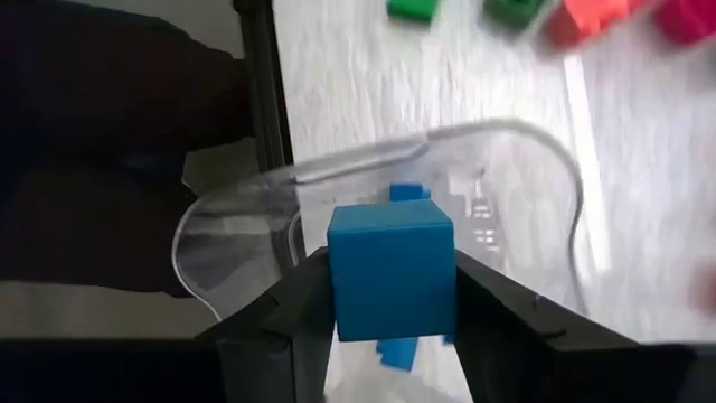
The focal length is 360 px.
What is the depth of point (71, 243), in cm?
52.8
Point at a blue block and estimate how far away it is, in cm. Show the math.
Location: (392, 244)
Edge pixels: (331, 275), (454, 265)
Apparent size = sqrt((454 - 331)^2 + (275 - 265)^2) = 123 px
Real size: about 3.0 cm
Distance from the camera = focal length * real size / apparent size = 360 * 3.0 / 123 = 8.8 cm
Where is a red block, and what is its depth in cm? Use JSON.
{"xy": [685, 16], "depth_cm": 19.6}
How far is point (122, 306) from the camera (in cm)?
116.7
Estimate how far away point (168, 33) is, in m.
0.545
